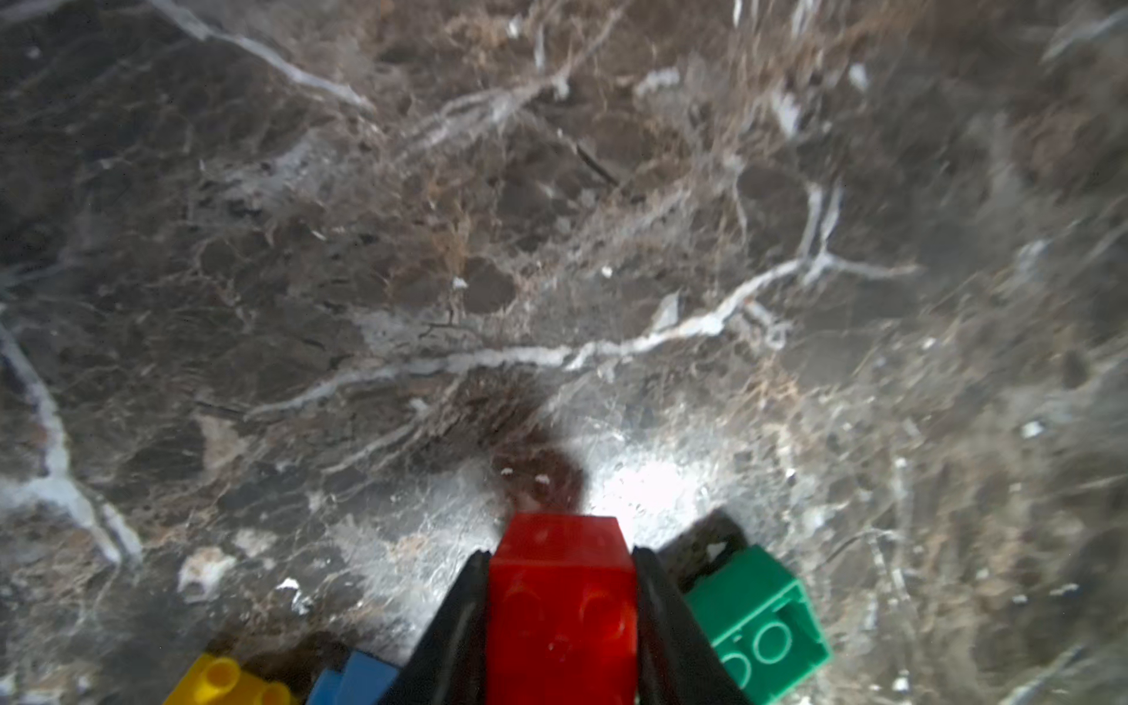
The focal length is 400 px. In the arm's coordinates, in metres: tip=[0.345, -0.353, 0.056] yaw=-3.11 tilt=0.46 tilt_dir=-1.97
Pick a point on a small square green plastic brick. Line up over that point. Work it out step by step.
Small square green plastic brick: pixel (749, 606)
Where the gripper would land: (554, 565)
Error right in the image ≈ 0.065 m
Error up in the image ≈ -0.028 m
Image right, in the arm's axes = (cos(yaw), sin(yaw)) = (cos(-3.11), sin(-3.11)) = (-1.000, -0.032)
Image up, in the arm's axes = (-sin(yaw), cos(yaw)) = (0.032, -1.000)
Move = error right · image right + error up · image up = 0.065 · (-1.000, -0.032) + (-0.028) · (0.032, -1.000) = (-0.066, 0.026) m
New position = tip + move = (0.345, -0.353) + (-0.066, 0.026) = (0.279, -0.327) m
Distance to move = √((-0.066)² + 0.026²) = 0.071 m
Lined up before moving (within 0.02 m)? 0.071 ≥ 0.02, so no
